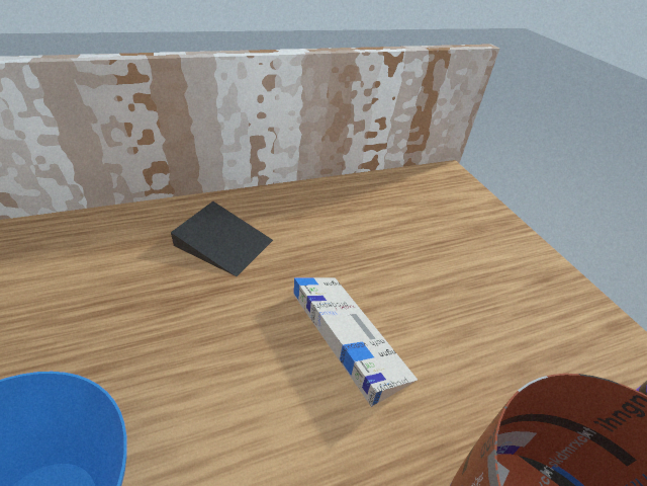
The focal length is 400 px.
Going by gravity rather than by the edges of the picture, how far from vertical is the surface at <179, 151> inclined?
0°
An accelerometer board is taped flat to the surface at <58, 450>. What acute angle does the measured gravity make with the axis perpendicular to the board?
58°
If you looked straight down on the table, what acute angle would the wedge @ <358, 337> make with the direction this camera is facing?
35°
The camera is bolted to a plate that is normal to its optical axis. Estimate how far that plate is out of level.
48°
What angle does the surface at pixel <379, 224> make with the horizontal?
0°
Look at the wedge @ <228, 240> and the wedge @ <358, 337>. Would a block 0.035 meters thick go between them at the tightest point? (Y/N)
Y
